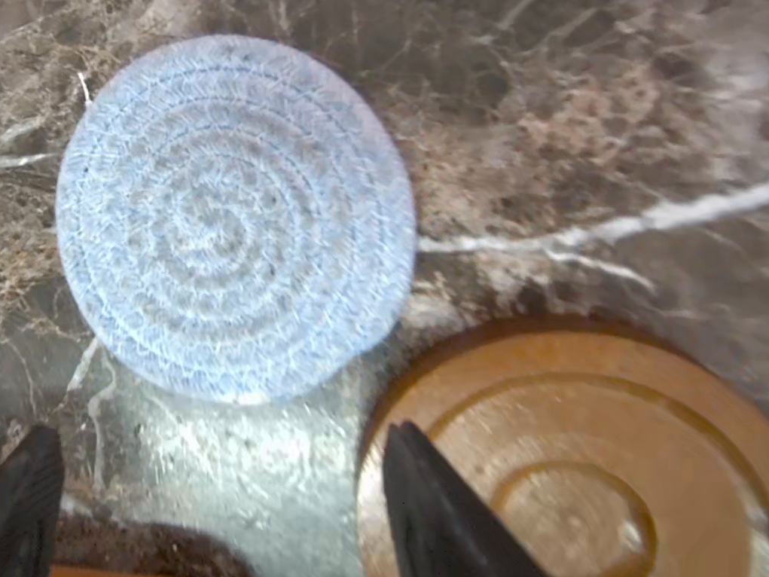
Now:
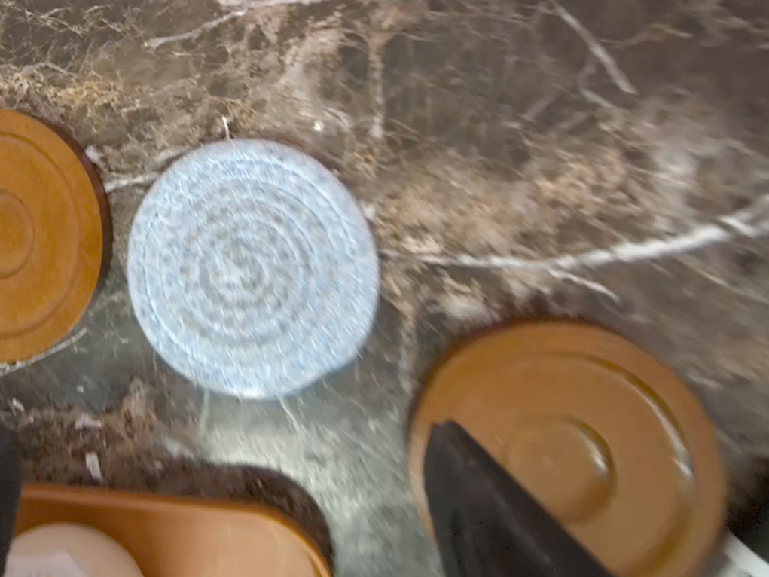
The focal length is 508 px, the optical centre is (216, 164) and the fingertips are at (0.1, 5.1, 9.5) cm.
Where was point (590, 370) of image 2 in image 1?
[612, 397]
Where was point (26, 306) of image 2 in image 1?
out of view
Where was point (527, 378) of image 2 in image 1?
[518, 409]
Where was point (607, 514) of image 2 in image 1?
out of view
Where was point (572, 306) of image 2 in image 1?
[583, 302]
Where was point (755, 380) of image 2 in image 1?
out of view
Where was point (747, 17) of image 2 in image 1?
out of view
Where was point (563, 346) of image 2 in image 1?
[570, 362]
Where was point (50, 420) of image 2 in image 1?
out of view
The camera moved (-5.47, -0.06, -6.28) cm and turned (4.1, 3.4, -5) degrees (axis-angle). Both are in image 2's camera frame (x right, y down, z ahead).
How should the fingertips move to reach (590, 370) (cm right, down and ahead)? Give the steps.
Match in image 1: (612, 397)
Lens distortion: small
Corrected for the turn = (612, 397) rotated by (-4.1, -3.4, 5) degrees = (557, 464)
Disparity in y = 464 − 370 = 94 px
Pixels from centre = 464 − 164 = 300 px
Depth = (focal length × move down − pixels from centre × move ahead) ÷ disparity = (508 × (-0.06) − 300 × (-6.28)) ÷ 94 = (-30.48 − (-1884)) ÷ 94 = 1853.52 ÷ 94 = 19.7 cm
Right of the camera ≈ 14.5 cm
Down from the camera ≈ 7.5 cm
From the fingertips = (right, down, depth) − fingertips = (14.5, 7.5, 19.7) − (0.1, 5.1, 9.5) = (14.4, 2.4, 10.2) cm
Between the fingers? no
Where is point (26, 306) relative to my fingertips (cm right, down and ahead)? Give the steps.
Match in image 1: out of view, so can't triangulate
Estimated depth ≈ 23.5 cm
Right of the camera ≈ -8.8 cm
Down from the camera ≈ 6.2 cm
From the fingertips = (right, down, depth) − fingertips = (-8.8, 6.2, 23.5) − (0.1, 5.1, 9.5) = (-8.9, 1.1, 14.0) cm
Between the fingers? no
